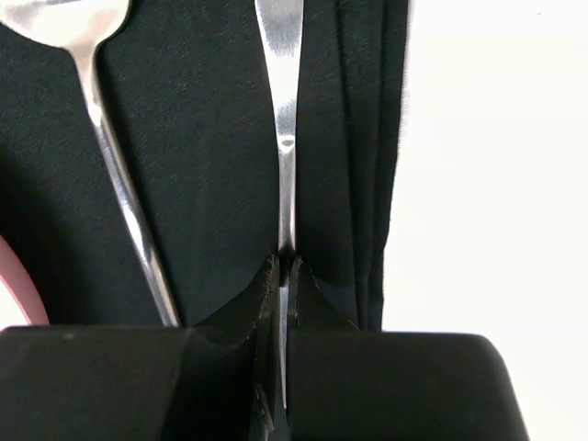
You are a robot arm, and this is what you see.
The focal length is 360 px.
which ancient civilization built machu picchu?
the inca built machu picchu in the 15th century.
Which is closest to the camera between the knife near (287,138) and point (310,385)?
point (310,385)
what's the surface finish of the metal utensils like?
they're smooth and shiny with a silvery finish.
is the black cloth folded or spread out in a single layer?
folded in layers
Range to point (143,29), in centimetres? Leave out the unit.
11.1
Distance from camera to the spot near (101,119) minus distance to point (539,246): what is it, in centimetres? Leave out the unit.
-2.8
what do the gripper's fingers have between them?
they have the thin part of a silver metal utensil between them.
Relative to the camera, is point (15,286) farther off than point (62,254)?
No
